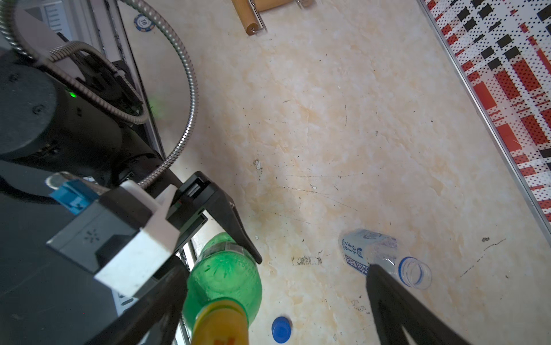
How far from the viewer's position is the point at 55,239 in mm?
85

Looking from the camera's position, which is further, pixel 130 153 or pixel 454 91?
pixel 454 91

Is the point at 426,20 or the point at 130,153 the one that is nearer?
the point at 130,153

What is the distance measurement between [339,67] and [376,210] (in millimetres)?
307

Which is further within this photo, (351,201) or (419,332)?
(351,201)

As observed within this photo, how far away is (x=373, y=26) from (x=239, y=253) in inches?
22.78

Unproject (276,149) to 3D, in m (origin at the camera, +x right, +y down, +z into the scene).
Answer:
(-0.002, -0.038, 0.391)

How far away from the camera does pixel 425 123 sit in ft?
1.472

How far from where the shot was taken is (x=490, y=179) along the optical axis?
0.445 metres

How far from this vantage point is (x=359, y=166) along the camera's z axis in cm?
40.7

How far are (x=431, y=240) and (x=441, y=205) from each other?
0.076 m

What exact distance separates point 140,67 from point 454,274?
743 millimetres

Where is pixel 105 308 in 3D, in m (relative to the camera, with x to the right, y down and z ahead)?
(-0.274, 0.206, 0.307)

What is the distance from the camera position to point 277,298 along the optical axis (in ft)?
1.119

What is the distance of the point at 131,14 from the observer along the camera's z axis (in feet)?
1.322

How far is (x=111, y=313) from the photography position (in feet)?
1.006

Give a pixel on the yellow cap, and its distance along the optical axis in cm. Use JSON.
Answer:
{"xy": [220, 325], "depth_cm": 9.4}

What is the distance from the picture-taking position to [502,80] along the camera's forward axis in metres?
0.465
